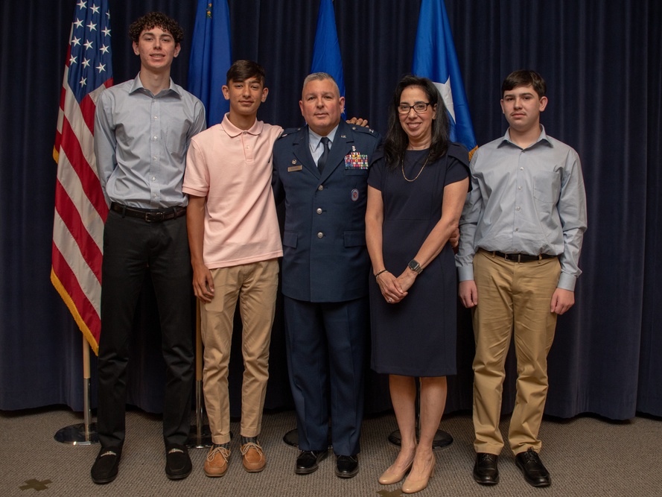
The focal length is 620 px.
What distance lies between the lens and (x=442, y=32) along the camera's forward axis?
3.18 metres

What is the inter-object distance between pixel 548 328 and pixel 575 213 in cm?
50

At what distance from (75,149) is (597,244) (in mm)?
2766

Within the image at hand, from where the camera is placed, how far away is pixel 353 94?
3.44m

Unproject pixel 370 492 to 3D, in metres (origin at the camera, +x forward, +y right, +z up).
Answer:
(2.54, 0.16, -1.00)

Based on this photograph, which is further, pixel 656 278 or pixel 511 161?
pixel 656 278

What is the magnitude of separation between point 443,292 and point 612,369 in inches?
59.4

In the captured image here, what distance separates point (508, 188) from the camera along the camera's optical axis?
262 cm

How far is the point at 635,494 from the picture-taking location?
8.36ft

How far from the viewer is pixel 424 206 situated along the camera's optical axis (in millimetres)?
2483

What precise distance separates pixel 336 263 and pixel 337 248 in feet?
0.21

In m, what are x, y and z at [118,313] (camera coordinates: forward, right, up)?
(2.69, -0.93, -0.28)

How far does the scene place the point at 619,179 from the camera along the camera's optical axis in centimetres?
332

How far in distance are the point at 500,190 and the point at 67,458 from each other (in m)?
2.31

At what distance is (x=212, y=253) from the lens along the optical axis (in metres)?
2.67

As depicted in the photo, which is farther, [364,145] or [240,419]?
[240,419]

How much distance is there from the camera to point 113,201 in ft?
8.81

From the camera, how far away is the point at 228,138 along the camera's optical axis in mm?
2669

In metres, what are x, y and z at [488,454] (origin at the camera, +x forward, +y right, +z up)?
(2.71, 0.69, -0.90)

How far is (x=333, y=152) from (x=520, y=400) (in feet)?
4.49

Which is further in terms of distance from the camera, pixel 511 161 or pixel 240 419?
pixel 240 419
